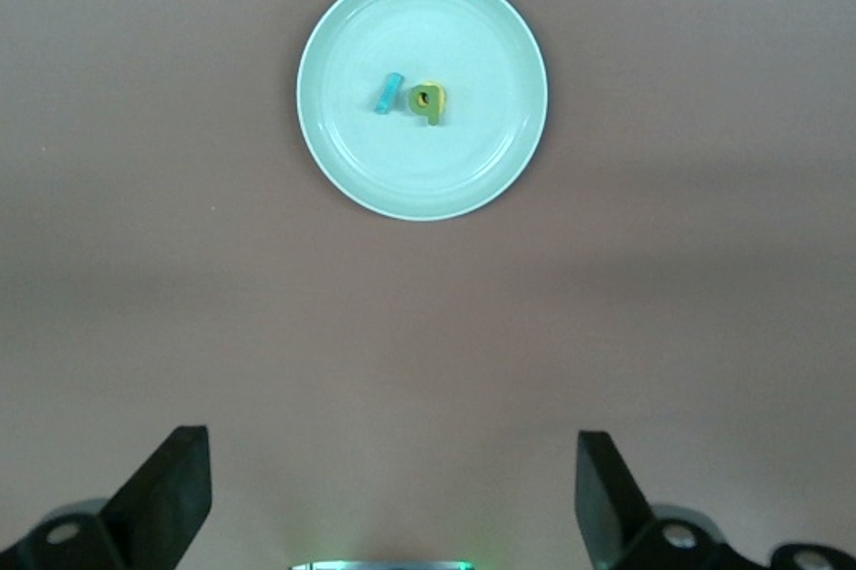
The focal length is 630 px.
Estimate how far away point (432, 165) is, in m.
0.53
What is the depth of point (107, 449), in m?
0.62
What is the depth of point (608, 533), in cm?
11.9
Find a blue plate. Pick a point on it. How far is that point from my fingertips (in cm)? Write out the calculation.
Where the fingertips would meet: pixel (399, 444), depth ≈ 16.4 cm
Blue plate: pixel (441, 28), depth ≈ 49.7 cm
Ahead = object depth - fingertip depth = 49.7 - 16.4 = 33.3 cm
Right of the fingertips ≈ 1.2 cm
Down from the fingertips ≈ -21.0 cm
Total distance = √(ahead² + right² + down²) = √(33.3² + 1.2² + (-21.0)²) = 39.4 cm
